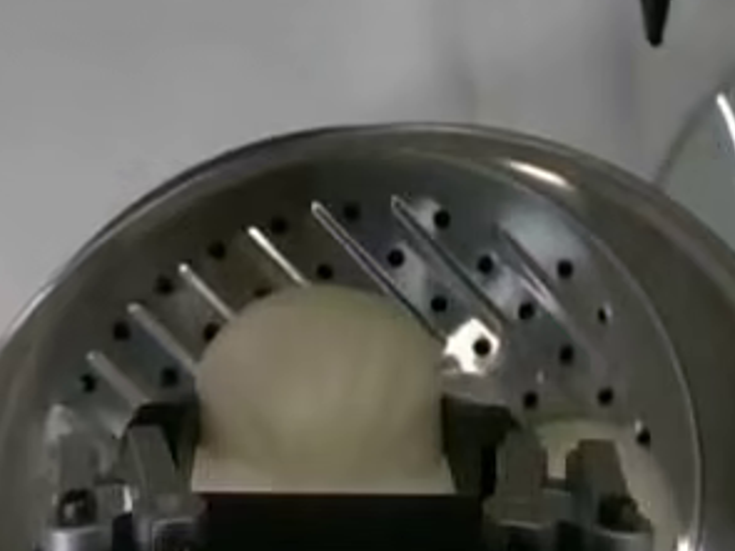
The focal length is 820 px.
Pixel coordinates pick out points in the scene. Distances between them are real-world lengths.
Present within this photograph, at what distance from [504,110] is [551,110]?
0.028 metres

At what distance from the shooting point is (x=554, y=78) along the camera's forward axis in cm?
47.3

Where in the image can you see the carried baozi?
(317,390)

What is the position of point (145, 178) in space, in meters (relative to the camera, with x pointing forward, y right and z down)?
(0.426, -0.119, -0.052)

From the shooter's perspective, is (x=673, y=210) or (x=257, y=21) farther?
(x=257, y=21)

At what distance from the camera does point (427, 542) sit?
0.506 feet

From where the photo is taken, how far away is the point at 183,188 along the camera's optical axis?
0.226 m

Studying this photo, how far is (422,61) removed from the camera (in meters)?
0.453

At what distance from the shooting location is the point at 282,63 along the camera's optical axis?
435mm

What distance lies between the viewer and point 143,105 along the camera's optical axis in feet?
1.379

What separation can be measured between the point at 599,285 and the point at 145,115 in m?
0.243

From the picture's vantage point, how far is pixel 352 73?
1.458 ft

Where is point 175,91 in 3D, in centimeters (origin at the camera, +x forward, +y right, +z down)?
(42.3, -10.3, -9.9)

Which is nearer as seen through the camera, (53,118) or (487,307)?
(487,307)

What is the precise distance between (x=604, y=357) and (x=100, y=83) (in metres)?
0.280

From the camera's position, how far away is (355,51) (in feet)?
1.455

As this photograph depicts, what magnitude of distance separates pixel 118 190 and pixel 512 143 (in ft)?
0.828
